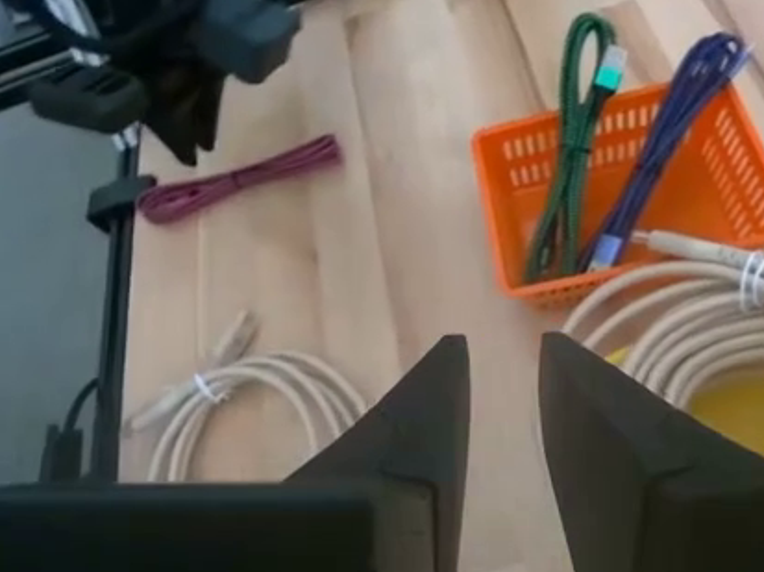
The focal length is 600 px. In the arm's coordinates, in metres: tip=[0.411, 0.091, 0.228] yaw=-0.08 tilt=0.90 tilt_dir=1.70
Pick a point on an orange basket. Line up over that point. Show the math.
Orange basket: at (720, 202)
Spot straight below the gripper: (584, 510)
Error right in the picture: about 0.099 m
Error up in the picture: about 0.169 m
Picture right, in the arm's axes = (cos(yaw), sin(yaw)) = (cos(-0.08), sin(-0.08)) = (0.997, -0.080)
Picture up, in the arm's axes = (-sin(yaw), cos(yaw)) = (0.080, 0.997)
Move = error right * picture right + error up * picture up = 0.099 * (0.997, -0.080) + 0.169 * (0.080, 0.997) = (0.112, 0.161) m
Target = tip + move = (0.411, 0.091) + (0.112, 0.161) = (0.523, 0.252) m
Length of the move = sqrt(0.112^2 + 0.161^2) = 0.196 m
Lined up before the move (within 0.02 m)? 0.196 >= 0.02, so no
